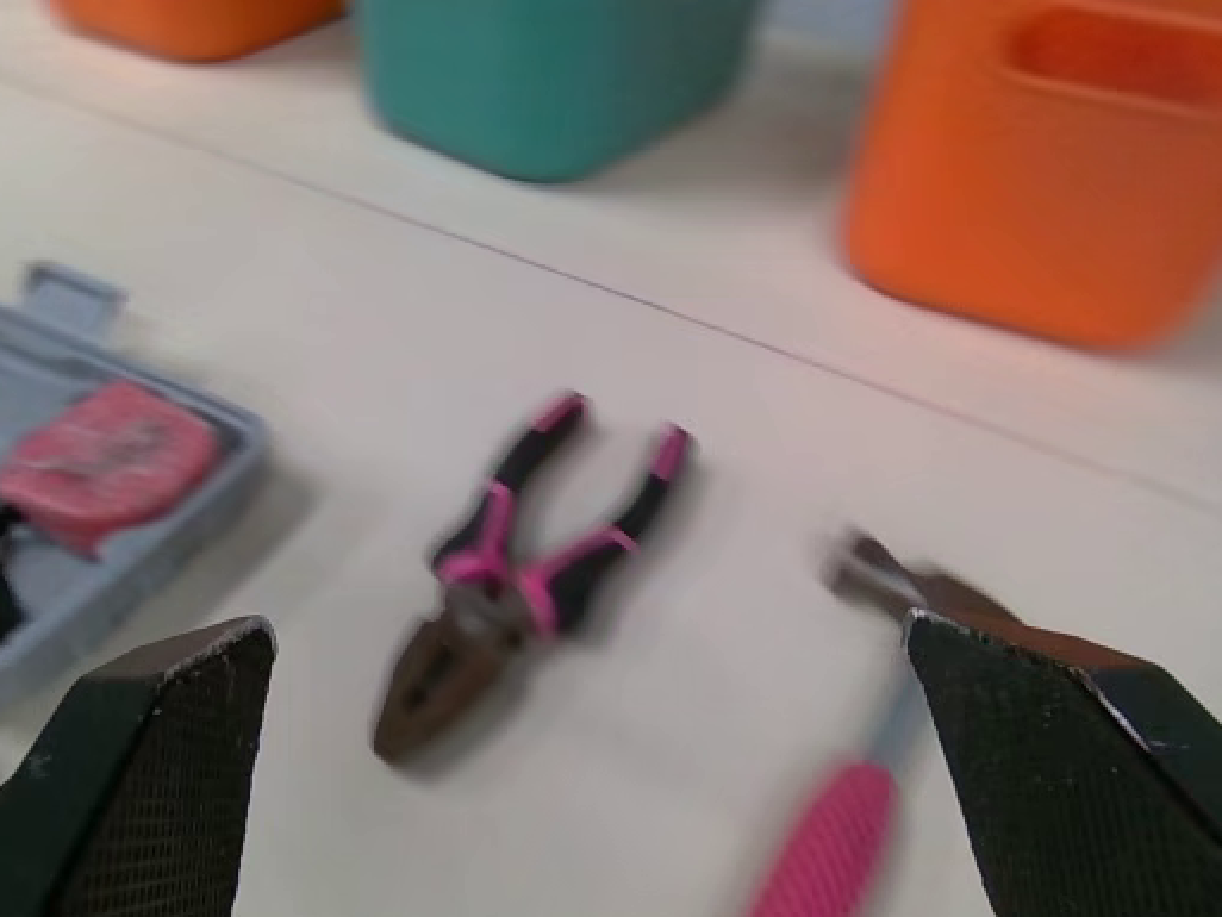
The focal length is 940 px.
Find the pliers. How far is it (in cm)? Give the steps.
Pixel: (503, 606)
Endpoints: (452, 536), (580, 628)
Apparent size = √((580 − 452)² + (628 − 536)²) = 158 px
Actual size ≈ 4.7 cm
Depth = focal length × actual size ÷ apparent size = 940 × 4.7 ÷ 158 = 28.0 cm
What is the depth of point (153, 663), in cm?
7.9
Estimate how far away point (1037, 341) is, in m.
0.411
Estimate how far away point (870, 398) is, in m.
0.367
